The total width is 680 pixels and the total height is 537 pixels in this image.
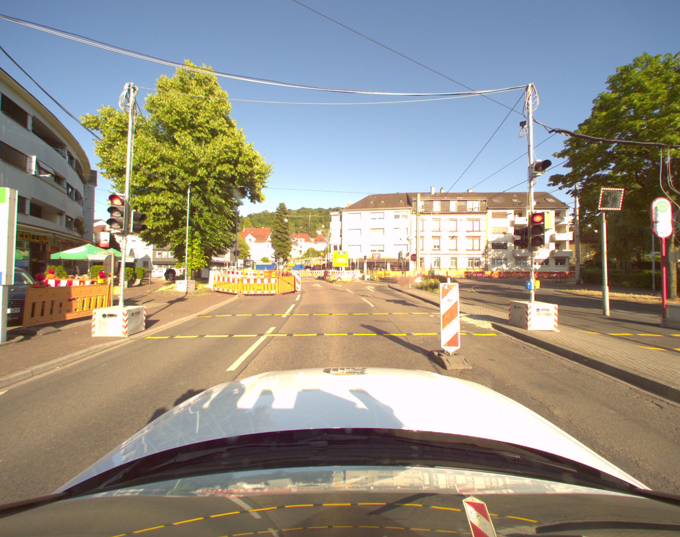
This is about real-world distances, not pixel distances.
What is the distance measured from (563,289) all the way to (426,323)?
824 inches

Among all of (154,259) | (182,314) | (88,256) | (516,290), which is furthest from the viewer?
(154,259)

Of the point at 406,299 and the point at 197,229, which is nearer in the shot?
the point at 406,299

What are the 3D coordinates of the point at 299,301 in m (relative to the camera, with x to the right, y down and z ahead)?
(-1.86, 1.51, 12.21)

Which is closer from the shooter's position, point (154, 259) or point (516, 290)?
point (516, 290)

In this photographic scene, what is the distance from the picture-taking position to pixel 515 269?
152 feet

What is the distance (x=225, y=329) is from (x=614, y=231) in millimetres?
32559

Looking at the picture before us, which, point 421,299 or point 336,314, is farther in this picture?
point 421,299

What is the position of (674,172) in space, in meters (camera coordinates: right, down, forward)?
(15.66, -4.43, 12.33)

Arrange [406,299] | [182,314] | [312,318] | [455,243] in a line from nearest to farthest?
[312,318], [182,314], [406,299], [455,243]

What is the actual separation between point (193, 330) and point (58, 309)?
3.60 m

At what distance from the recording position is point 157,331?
6897mm

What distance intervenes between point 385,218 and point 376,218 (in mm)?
1734

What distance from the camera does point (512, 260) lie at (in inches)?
1823

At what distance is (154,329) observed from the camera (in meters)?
7.03

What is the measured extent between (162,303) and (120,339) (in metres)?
6.17

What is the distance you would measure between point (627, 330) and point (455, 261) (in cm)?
4232

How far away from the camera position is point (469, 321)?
7589mm

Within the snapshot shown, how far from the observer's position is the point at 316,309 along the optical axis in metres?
10.0

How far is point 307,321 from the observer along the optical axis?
25.4 ft

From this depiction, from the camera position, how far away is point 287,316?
28.2 feet

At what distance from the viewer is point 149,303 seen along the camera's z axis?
1150 centimetres

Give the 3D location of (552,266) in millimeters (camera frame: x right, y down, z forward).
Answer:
(36788, -282, 45801)
